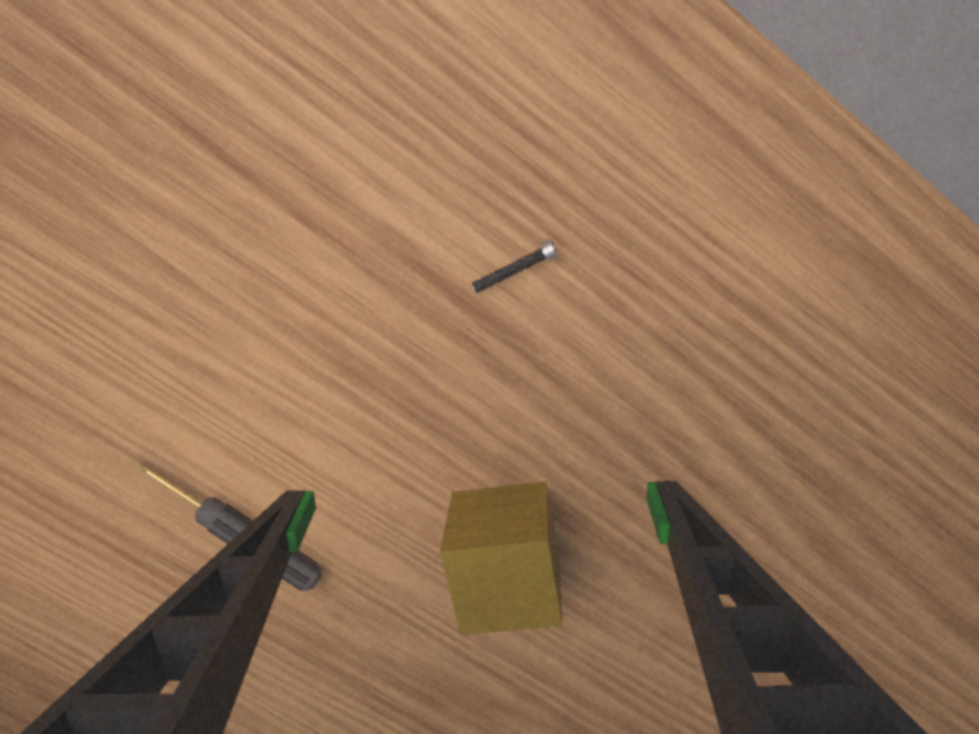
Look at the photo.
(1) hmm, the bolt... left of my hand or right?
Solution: right
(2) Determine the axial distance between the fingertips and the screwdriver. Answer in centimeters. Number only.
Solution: 16.3
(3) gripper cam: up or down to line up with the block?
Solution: down
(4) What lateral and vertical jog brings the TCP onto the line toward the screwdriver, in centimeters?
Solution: 13.2 left, then 13.0 down
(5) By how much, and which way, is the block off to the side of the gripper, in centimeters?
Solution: 0.5 right
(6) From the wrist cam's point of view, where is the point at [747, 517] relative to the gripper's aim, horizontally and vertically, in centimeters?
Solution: 12.6 right, then 12.3 down
